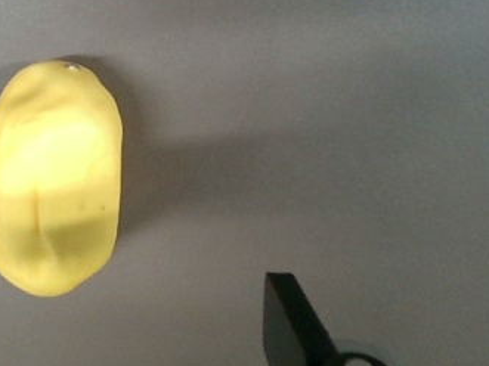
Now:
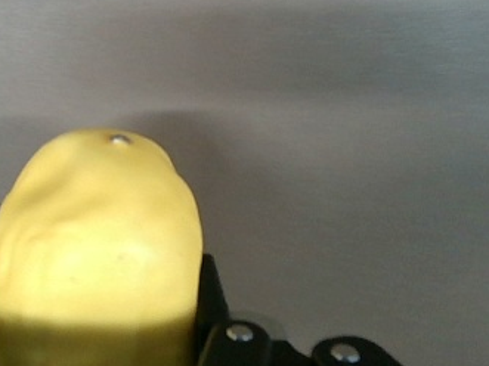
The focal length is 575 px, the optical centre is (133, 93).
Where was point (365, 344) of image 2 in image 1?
on the gripper
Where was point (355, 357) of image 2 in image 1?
on the gripper
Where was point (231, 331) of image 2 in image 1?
on the gripper
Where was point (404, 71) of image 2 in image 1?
out of view
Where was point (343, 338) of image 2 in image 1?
on the gripper
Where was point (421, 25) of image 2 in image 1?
out of view
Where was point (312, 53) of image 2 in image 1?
out of view
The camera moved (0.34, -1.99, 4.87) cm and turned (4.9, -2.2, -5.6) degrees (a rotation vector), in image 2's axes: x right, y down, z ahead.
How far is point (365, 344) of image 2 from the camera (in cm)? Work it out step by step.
Same point in image 1: it moves with the camera, so can't triangulate
Depth by eye: about 10.9 cm
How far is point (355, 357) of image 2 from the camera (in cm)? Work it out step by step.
Same point in image 1: it moves with the camera, so can't triangulate
Depth by eye: about 10.5 cm
